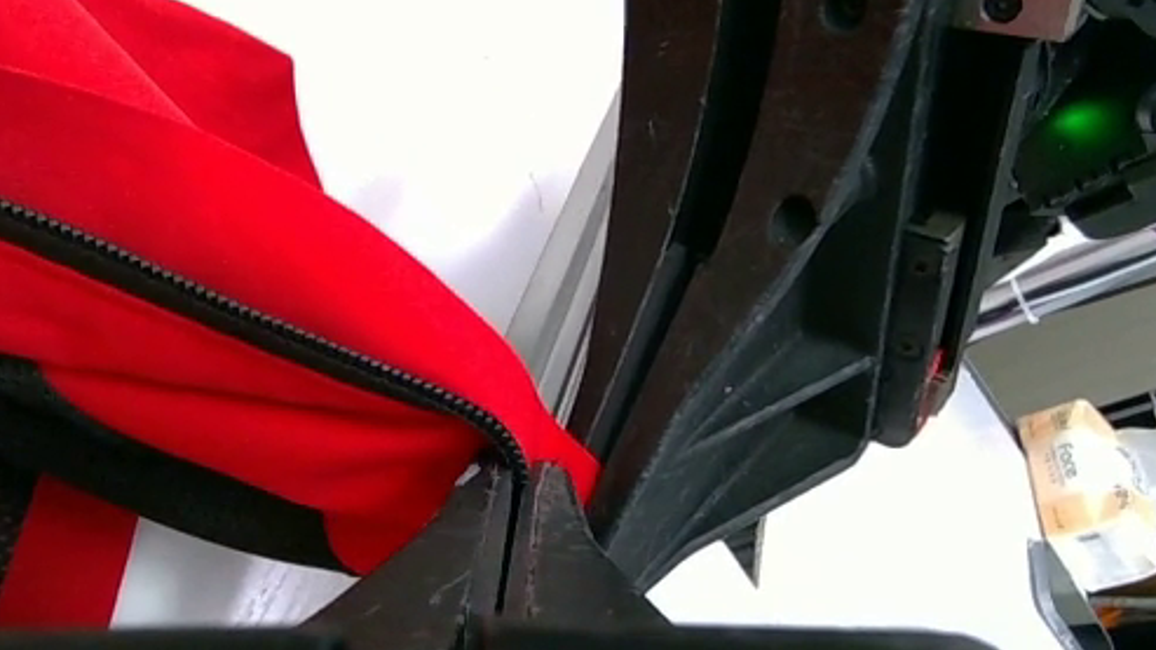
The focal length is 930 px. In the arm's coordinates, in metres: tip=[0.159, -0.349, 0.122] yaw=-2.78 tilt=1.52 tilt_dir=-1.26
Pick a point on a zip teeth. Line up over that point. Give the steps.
Zip teeth: pixel (158, 273)
Spot straight below the gripper: (196, 636)
Error right in the picture ~ -0.058 m
Error up in the picture ~ 0.018 m
Picture right, in the arm's axes = (cos(yaw), sin(yaw)) = (cos(-2.78), sin(-2.78)) = (-0.935, -0.354)
Picture up, in the arm's axes = (-sin(yaw), cos(yaw)) = (0.354, -0.935)
Move = error right * picture right + error up * picture up = -0.058 * (-0.935, -0.354) + 0.018 * (0.354, -0.935) = (0.061, 0.004) m
New position = tip + move = (0.159, -0.349) + (0.061, 0.004) = (0.220, -0.345) m
Length of the move = sqrt(0.061**2 + 0.004**2) = 0.061 m
Lined up before moving (within 0.02 m)? 0.061 >= 0.02, so no
